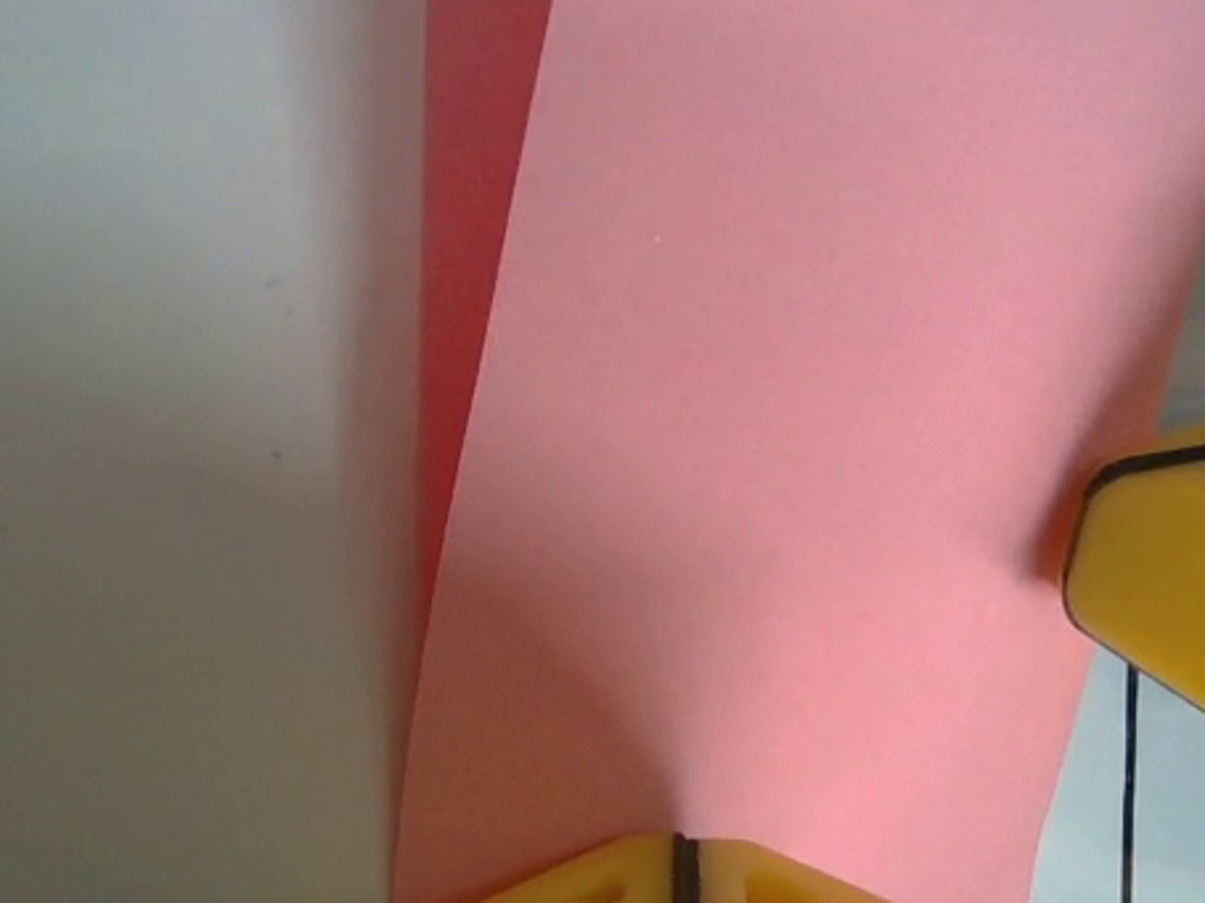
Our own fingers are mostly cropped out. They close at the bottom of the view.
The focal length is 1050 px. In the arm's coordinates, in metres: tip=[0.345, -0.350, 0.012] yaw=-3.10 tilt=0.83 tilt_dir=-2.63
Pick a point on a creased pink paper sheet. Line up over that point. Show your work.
Creased pink paper sheet: at (877, 133)
Spot straight below the gripper: (658, 877)
Error right in the picture ≈ 0.028 m
Error up in the picture ≈ 0.070 m
Picture right, in the arm's axes = (cos(yaw), sin(yaw)) = (cos(-3.10), sin(-3.10)) = (-0.999, -0.042)
Picture up, in the arm's axes = (-sin(yaw), cos(yaw)) = (0.042, -0.999)
Move = error right × picture right + error up × picture up = 0.028 × (-0.999, -0.042) + 0.070 × (0.042, -0.999) = (-0.025, -0.071) m
Goal = tip + move = (0.345, -0.350) + (-0.025, -0.071) = (0.320, -0.421) m
Distance to move = √((-0.025)² + (-0.071)²) = 0.075 m
Already lined up (within 0.02 m)? 0.075 ≥ 0.02, so no
